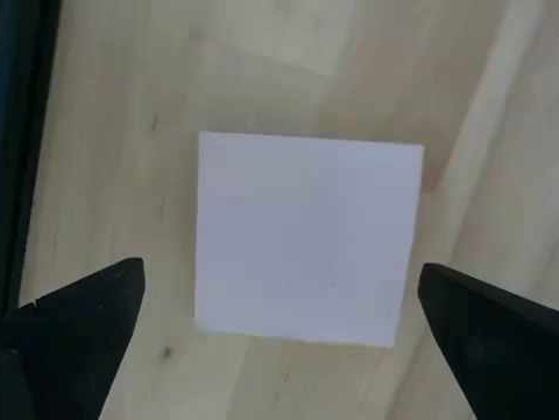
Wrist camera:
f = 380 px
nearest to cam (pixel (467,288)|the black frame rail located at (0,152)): pixel (467,288)
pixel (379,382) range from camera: 15.4 cm
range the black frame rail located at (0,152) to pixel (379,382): 17.1 cm
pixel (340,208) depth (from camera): 14.0 cm
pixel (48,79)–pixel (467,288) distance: 15.2 cm
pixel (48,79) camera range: 13.4 cm
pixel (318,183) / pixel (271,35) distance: 5.4 cm
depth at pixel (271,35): 13.1 cm
